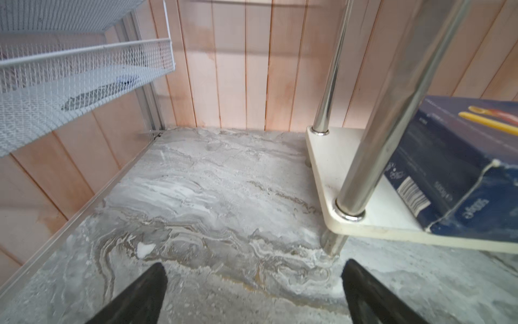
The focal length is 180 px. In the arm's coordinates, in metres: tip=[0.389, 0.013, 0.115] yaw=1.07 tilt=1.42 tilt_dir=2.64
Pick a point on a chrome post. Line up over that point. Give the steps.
Chrome post: at (439, 15)
Going straight down, the gripper lands: below the picture
Gap right in the picture ≈ 0.092 m
Gap up in the picture ≈ 0.063 m
Picture right, in the arm's axes = (cos(yaw), sin(yaw)) = (cos(1.07), sin(1.07)) = (0.480, 0.877)
Picture up, in the arm's axes = (-sin(yaw), cos(yaw)) = (-0.877, 0.480)
Move = gap right * picture right + gap up * picture up = 0.092 * (0.480, 0.877) + 0.063 * (-0.877, 0.480) = (-0.011, 0.111) m
New position = tip + move = (0.389, 0.013) + (-0.011, 0.111) = (0.378, 0.124) m
Distance to move = sqrt((-0.011)^2 + 0.111^2) = 0.112 m
Lined up to begin with (within 0.02 m)? 0.112 >= 0.02, so no
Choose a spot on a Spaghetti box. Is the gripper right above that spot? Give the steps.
Spaghetti box: at (452, 168)
Going straight down, the gripper lands: below the picture
Gap right in the picture ≈ 0.161 m
Gap up in the picture ≈ 0.068 m
Picture right, in the arm's axes = (cos(yaw), sin(yaw)) = (cos(1.07), sin(1.07)) = (0.480, 0.877)
Picture up, in the arm's axes = (-sin(yaw), cos(yaw)) = (-0.877, 0.480)
Move = gap right * picture right + gap up * picture up = 0.161 * (0.480, 0.877) + 0.068 * (-0.877, 0.480) = (0.018, 0.174) m
New position = tip + move = (0.389, 0.013) + (0.018, 0.174) = (0.407, 0.187) m
Distance to move = sqrt(0.018^2 + 0.174^2) = 0.175 m
Lined up (within 0.02 m)? 0.175 >= 0.02, so no
